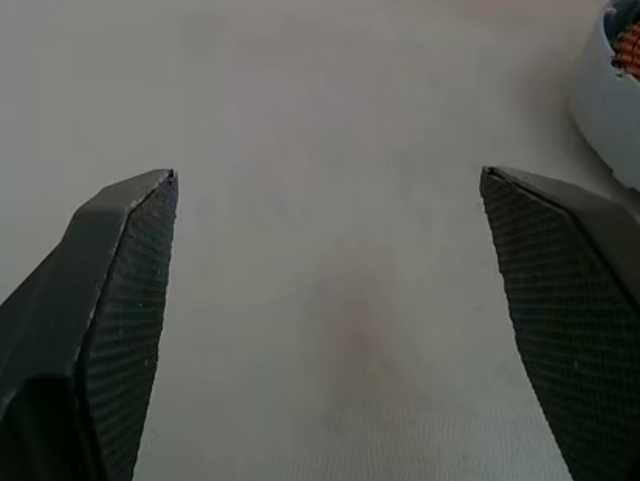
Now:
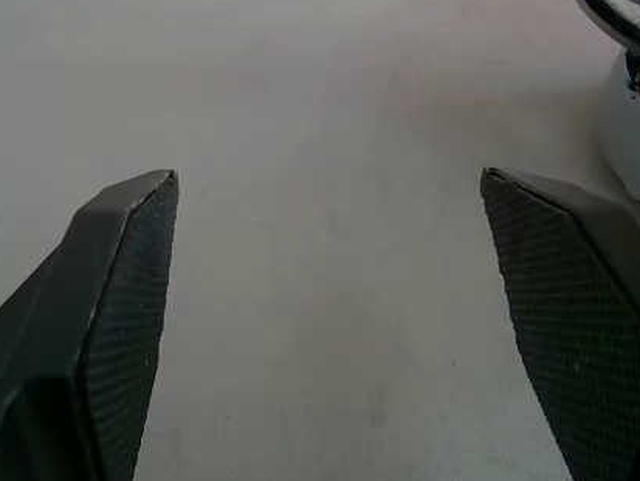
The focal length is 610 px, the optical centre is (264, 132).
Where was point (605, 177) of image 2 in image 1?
[585, 166]
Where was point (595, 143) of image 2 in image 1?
[570, 130]
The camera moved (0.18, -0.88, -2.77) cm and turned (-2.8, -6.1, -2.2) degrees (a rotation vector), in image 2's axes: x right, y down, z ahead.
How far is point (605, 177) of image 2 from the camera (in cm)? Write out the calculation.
Match in image 1: (585, 166)
Lens distortion: small
With the camera's turn undone = (585, 166) rotated by (2.8, 6.1, 2.2) degrees = (671, 152)
Parallax in x = 671 - 605 = 66 px
Pixels from centre = 671 - 264 = 407 px
Depth = (focal length * move right - pixels from centre * move ahead) / parallax = (610 * 0.18 - 407 * (-2.77)) / 66 = (109.8 - (-1127.39)) / 66 = 1237.19 / 66 = 18.7 cm
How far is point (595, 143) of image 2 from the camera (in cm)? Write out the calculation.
Match in image 1: (570, 130)
Lens distortion: small
With the camera's turn undone = (570, 130) rotated by (2.8, 6.1, 2.2) degrees = (657, 113)
Parallax in x = 657 - 595 = 62 px
Pixels from centre = 657 - 264 = 393 px
Depth = (focal length * move right - pixels from centre * move ahead) / parallax = (610 * 0.18 - 393 * (-2.77)) / 62 = (109.8 - (-1088.61)) / 62 = 1198.41 / 62 = 19.3 cm
